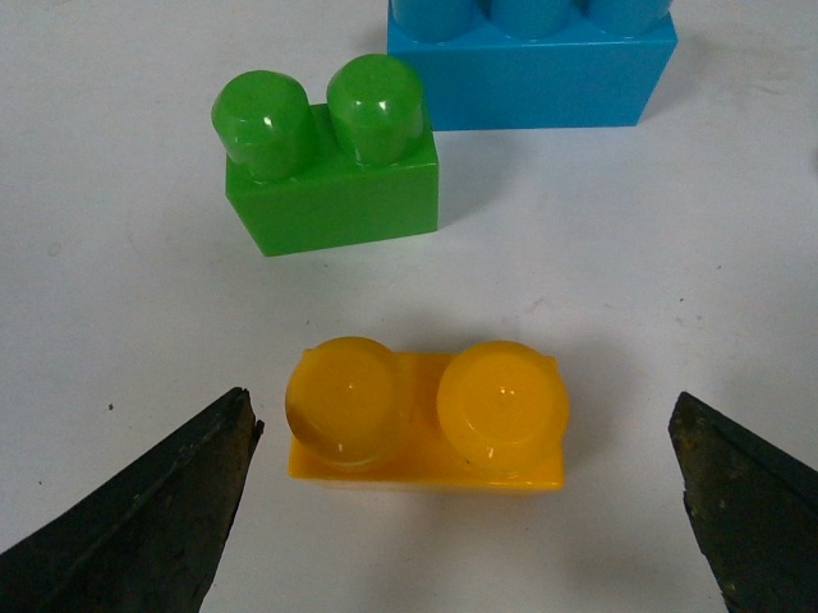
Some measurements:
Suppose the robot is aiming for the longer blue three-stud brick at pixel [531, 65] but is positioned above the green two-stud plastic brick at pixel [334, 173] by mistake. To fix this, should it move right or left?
right
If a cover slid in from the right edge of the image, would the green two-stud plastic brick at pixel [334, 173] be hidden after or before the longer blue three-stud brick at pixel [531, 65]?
after
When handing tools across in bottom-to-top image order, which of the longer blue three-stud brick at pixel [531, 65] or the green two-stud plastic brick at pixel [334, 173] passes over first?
the green two-stud plastic brick
